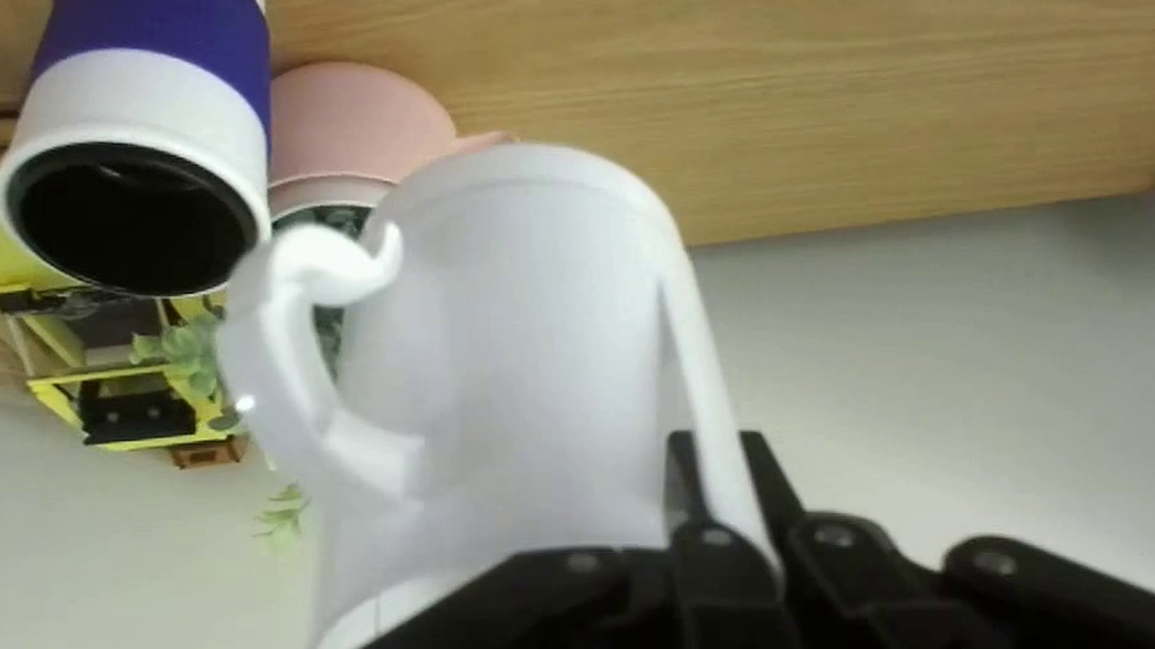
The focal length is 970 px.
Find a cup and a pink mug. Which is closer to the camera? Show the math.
Cup: at (126, 187), depth ≈ 34.8 cm
Pink mug: at (361, 128), depth ≈ 45.9 cm
Comparison: 34.8 < 45.9
Closer: cup
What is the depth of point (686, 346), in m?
0.165
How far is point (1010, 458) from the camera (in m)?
0.631
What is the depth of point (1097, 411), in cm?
64.4
